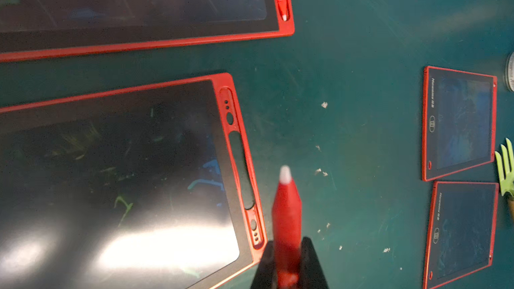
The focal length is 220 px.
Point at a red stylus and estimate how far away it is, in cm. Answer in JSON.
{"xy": [286, 211], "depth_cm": 8.0}
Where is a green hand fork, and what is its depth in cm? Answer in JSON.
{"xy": [509, 175], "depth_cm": 43.5}
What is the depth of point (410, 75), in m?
0.27
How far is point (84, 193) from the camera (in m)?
0.13
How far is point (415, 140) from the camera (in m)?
0.29
